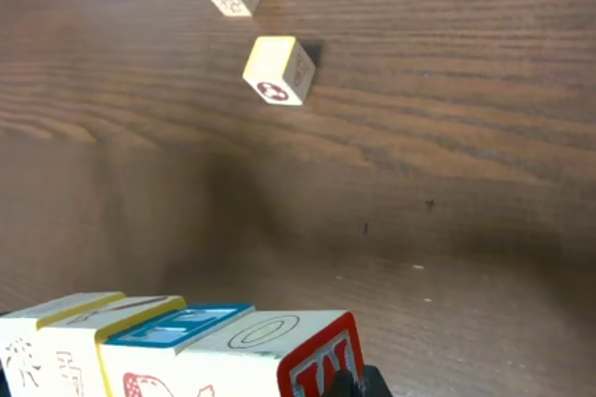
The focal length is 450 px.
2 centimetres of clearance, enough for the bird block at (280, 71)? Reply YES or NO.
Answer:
NO
